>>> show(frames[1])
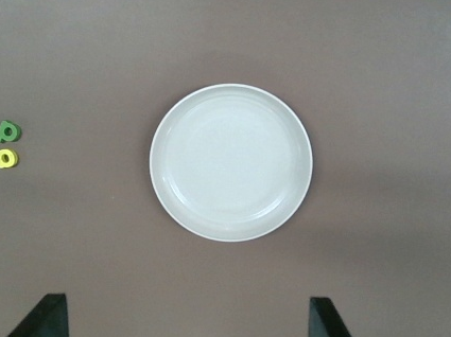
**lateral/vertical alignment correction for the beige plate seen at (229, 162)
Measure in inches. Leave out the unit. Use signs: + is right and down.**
+1.1, -0.4

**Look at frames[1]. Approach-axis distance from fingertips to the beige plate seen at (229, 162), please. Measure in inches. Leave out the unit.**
14.2

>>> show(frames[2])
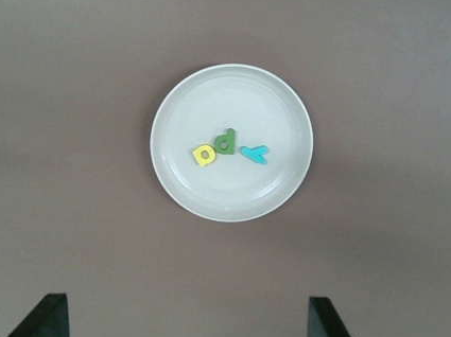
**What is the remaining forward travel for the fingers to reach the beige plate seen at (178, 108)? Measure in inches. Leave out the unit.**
13.8

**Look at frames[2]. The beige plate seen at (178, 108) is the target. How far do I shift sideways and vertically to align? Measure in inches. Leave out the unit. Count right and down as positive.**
-1.4, -3.1

